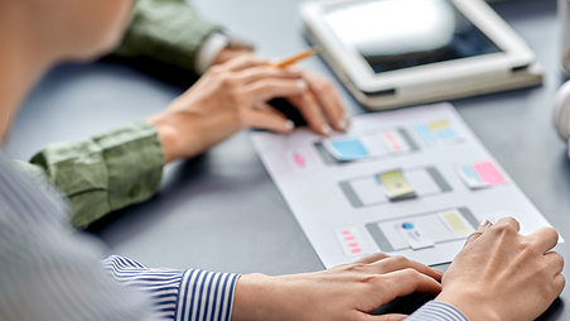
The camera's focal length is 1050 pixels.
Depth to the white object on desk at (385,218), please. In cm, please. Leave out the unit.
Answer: 97.3
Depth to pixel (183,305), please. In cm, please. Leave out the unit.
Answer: 84.9
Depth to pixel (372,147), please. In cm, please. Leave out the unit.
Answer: 107.9
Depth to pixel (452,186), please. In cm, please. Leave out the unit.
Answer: 101.1
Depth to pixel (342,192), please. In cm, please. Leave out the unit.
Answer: 101.3
